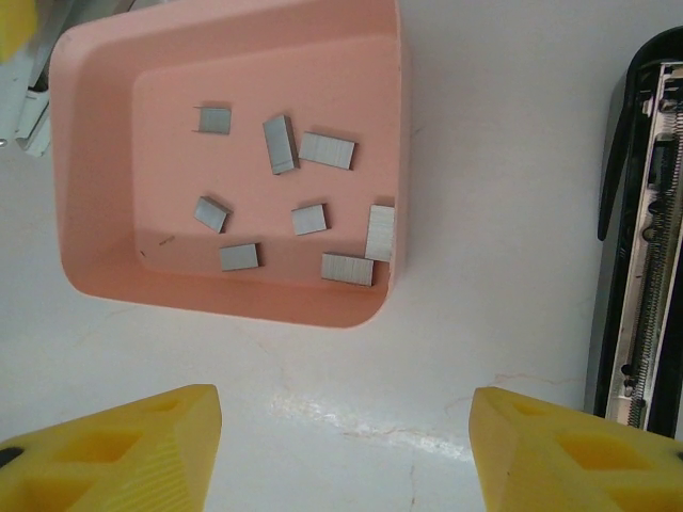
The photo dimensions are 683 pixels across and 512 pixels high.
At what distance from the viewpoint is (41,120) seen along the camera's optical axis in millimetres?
269

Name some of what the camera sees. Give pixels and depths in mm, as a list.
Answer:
- open stapler (640, 213): 130 mm

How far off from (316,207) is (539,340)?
0.112m

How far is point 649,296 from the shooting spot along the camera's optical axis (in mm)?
131

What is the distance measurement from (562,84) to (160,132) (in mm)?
203

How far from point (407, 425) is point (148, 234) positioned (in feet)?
0.589

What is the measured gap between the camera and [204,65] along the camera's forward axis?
8.70 inches

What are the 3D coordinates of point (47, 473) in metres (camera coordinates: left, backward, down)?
(0.041, -0.058, 0.030)

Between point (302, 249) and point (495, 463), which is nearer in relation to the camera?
point (495, 463)

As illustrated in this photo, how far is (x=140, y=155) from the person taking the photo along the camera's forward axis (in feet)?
0.804

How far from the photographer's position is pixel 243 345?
0.229 metres

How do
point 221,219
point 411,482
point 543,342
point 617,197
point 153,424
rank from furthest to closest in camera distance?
point 221,219
point 411,482
point 543,342
point 617,197
point 153,424

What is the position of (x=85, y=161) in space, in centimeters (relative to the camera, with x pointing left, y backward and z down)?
(13.7, -22.5, -5.1)

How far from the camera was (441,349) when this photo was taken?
186 mm

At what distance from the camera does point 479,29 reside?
16.7cm

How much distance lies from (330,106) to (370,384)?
13.3 cm

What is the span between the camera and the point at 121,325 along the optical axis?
0.266 m

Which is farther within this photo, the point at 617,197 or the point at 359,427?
the point at 359,427
